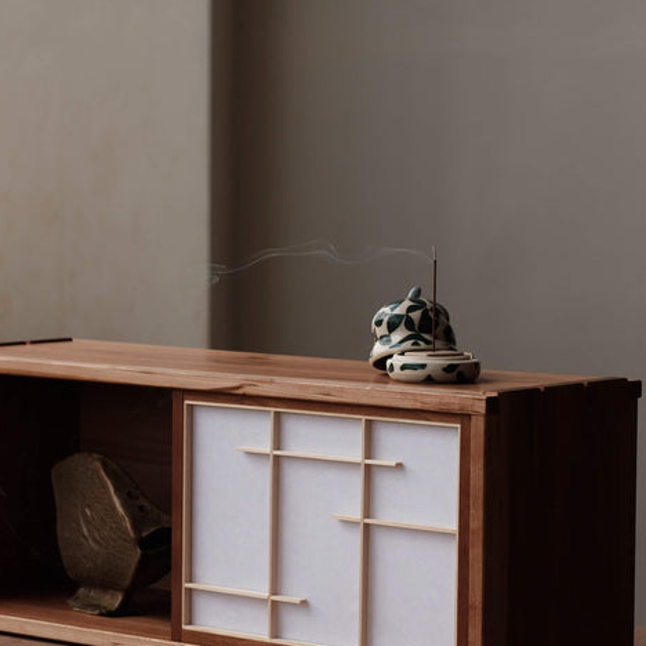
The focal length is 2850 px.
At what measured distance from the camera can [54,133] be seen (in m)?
4.82

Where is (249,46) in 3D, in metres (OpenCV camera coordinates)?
(-0.12, -0.44, 4.53)

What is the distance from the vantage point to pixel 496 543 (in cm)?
311

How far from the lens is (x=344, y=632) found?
3.33m

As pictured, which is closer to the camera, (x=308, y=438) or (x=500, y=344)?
(x=308, y=438)

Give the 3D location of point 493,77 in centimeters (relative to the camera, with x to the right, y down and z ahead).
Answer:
(25, -36, 417)

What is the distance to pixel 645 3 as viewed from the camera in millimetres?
3980

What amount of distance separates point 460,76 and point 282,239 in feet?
1.48

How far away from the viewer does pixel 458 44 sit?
4207mm

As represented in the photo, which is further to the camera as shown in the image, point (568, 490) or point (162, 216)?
point (162, 216)

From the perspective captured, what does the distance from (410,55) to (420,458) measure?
1.21 meters

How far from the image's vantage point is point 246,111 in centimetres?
455

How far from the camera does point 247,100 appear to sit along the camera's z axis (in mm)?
4543

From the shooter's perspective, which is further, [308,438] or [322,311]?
[322,311]

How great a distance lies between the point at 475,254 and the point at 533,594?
1.09 meters

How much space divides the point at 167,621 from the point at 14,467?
50cm

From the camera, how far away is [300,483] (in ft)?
11.1

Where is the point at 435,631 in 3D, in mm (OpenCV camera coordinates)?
(126, 346, 3198)

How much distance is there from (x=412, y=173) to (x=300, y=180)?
0.23 m

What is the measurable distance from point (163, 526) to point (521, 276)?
2.27 ft

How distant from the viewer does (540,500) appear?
10.5ft
